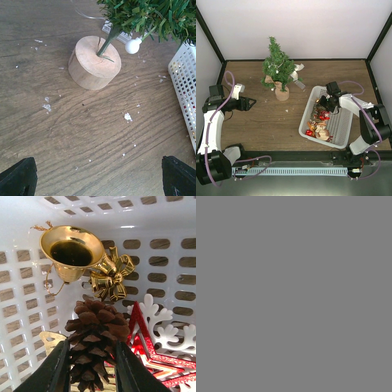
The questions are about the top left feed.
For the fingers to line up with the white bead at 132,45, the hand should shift 4 centimetres to the right.
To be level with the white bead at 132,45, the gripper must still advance 12 centimetres.
